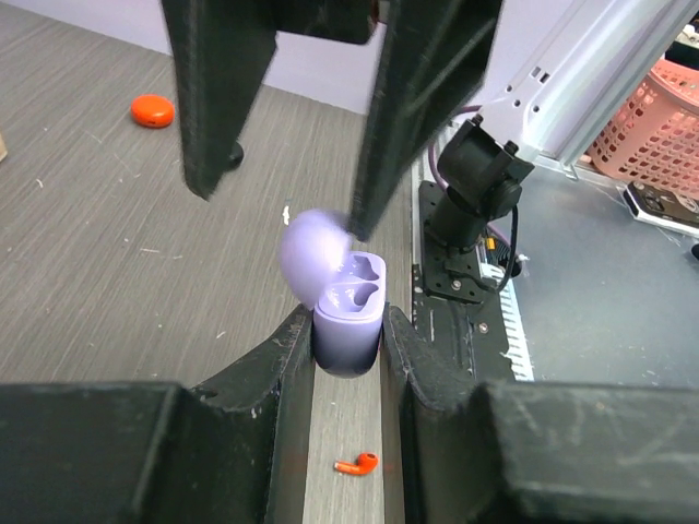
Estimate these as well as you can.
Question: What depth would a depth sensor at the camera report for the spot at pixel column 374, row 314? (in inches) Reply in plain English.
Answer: Around 4.7 inches.

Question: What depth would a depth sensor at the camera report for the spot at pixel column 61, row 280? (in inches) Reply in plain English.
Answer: Around 14.2 inches.

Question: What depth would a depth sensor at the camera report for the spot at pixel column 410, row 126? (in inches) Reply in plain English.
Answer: Around 4.8 inches.

